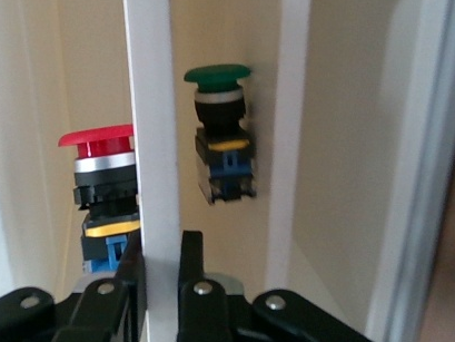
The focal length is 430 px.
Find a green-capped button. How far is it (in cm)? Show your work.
Location: (215, 78)
Edge pixels: (185, 81), (247, 76)
Span in pixels = √((247 - 185)² + (81 - 76)²) = 62 px
Physical span ≈ 3.6 cm
Distance from the camera = focal length · physical span / span in pixels = 430 · 3.6 / 62 = 25.0 cm
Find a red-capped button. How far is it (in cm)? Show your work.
Location: (101, 142)
Edge pixels: (94, 128), (98, 156)
Span in pixels = √((98 - 94)² + (156 - 128)²) = 28 px
Physical span ≈ 1.2 cm
Distance from the camera = focal length · physical span / span in pixels = 430 · 1.2 / 28 = 18.4 cm
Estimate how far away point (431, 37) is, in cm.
19.5
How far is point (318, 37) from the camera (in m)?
0.288
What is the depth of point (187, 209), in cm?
32.5
